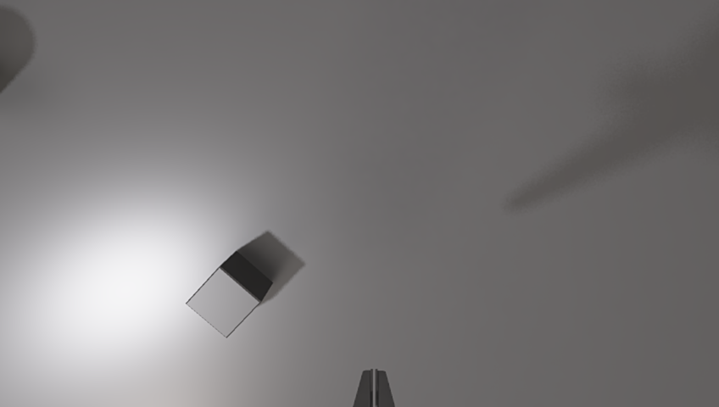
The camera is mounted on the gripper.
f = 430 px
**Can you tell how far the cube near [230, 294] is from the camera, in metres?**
0.244

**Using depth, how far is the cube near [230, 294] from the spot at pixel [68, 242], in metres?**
0.121

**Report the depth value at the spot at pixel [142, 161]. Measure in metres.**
0.263

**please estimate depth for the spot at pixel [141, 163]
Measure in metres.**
0.263

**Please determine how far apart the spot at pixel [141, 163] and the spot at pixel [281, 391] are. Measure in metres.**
0.175

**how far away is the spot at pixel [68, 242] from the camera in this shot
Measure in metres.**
0.274

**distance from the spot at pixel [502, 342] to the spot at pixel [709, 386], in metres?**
0.140

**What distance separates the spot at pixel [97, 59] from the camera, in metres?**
0.253

